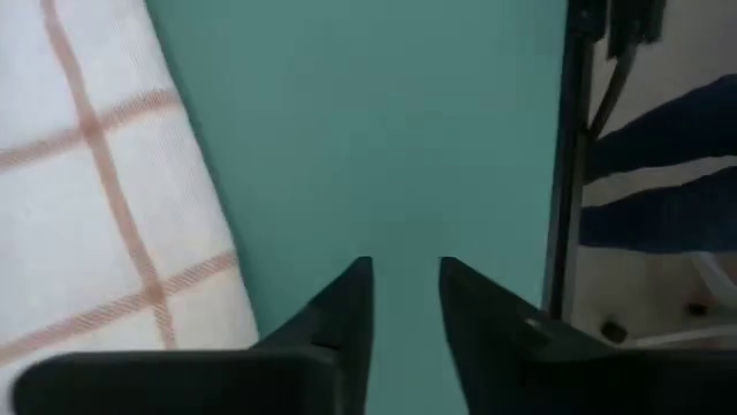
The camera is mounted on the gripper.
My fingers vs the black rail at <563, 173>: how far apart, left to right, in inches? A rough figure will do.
3 in right to line up with the black rail at <563, 173>.
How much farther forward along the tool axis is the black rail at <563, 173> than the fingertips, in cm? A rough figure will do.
Estimated 7 cm.
